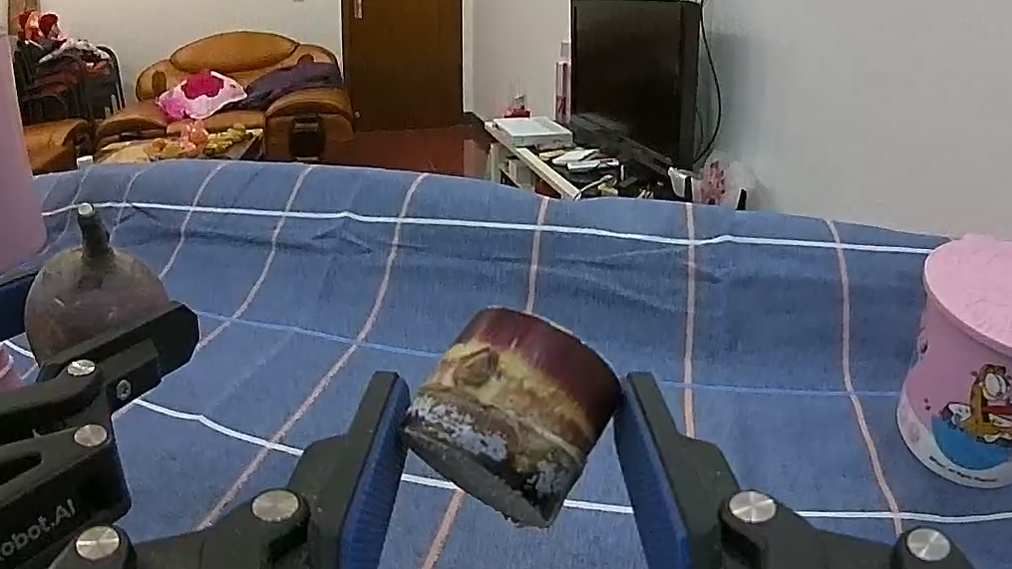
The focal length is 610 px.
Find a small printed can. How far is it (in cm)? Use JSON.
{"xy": [513, 406], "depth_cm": 9.8}
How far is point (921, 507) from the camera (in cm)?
19.3
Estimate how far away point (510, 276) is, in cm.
35.0
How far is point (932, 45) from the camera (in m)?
0.857
